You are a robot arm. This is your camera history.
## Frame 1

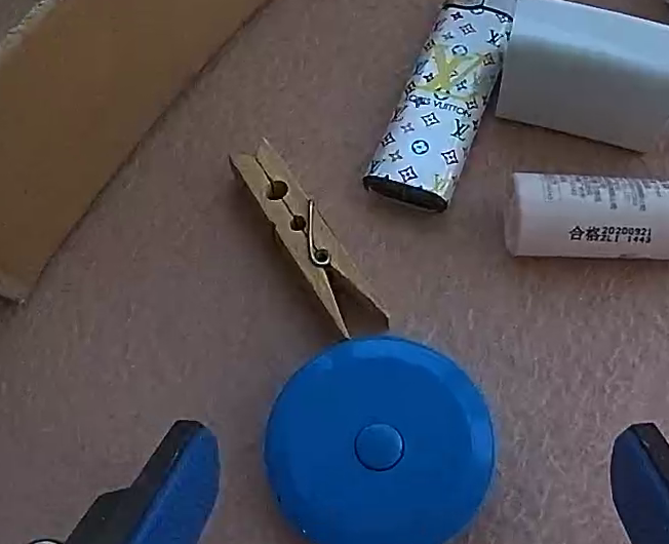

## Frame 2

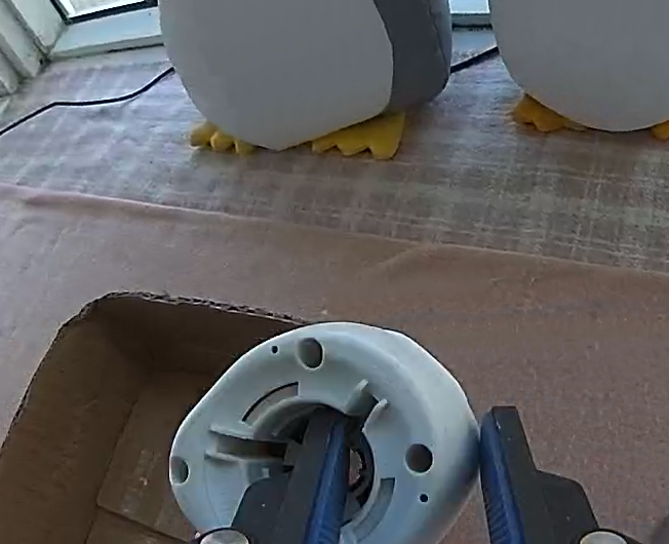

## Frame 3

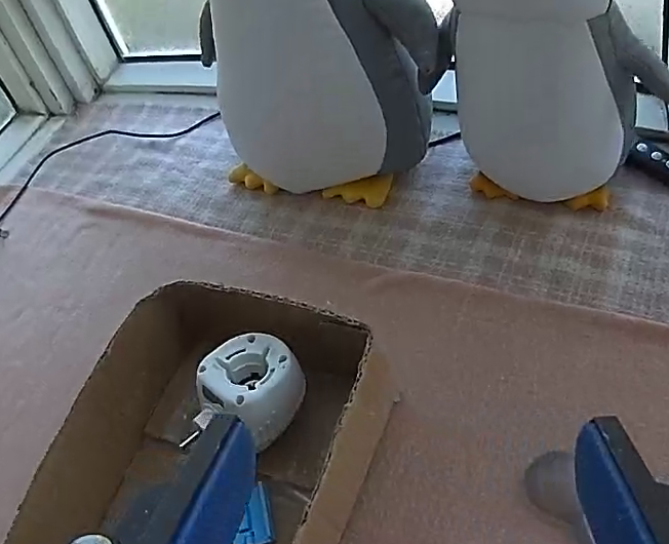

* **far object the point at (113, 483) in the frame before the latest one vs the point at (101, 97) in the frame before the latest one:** the point at (101, 97) in the frame before the latest one
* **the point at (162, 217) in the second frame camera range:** 15 inches
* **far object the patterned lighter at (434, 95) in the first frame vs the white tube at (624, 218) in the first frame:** the patterned lighter
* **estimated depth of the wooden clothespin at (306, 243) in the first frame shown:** 6 inches
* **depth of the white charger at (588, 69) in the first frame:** 6 inches
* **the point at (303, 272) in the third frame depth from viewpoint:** 18 inches
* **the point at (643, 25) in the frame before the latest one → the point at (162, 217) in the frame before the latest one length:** 12 inches
